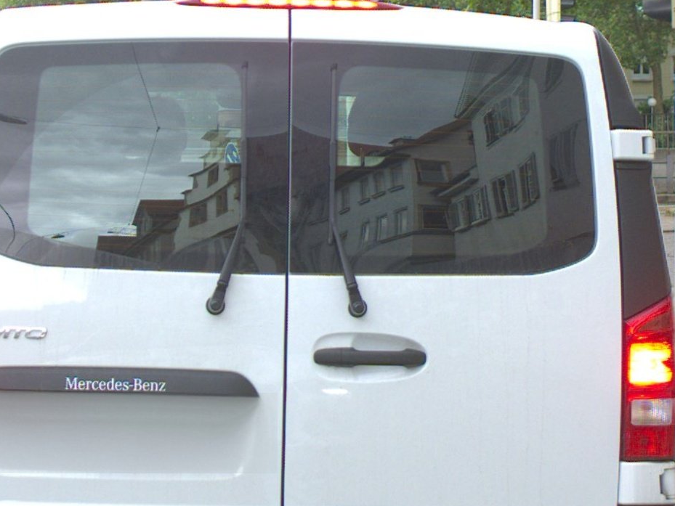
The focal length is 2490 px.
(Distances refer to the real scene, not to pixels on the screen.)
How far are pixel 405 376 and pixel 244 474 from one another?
1.36 feet

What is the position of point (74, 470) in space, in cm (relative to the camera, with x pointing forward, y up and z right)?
(541, -47, -57)

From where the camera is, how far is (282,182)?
5.43 m

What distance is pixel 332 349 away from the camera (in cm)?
544

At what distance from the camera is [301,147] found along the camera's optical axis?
545 cm

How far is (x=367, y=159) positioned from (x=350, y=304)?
322 mm

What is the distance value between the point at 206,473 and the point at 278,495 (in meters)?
0.17

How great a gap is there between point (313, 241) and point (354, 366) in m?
0.29

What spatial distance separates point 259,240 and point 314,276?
0.16 m

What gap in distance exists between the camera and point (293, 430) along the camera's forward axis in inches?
215

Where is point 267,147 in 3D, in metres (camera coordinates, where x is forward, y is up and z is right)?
(5.51, 0.23, -0.15)

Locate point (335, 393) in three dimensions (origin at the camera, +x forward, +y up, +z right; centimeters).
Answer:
(544, -31, -1)

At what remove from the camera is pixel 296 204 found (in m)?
5.42

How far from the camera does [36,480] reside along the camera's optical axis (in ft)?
17.6

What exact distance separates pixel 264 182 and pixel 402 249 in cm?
34

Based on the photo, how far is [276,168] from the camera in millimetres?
5477

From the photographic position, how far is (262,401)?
17.8ft

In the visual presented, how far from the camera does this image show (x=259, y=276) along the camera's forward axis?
543 centimetres
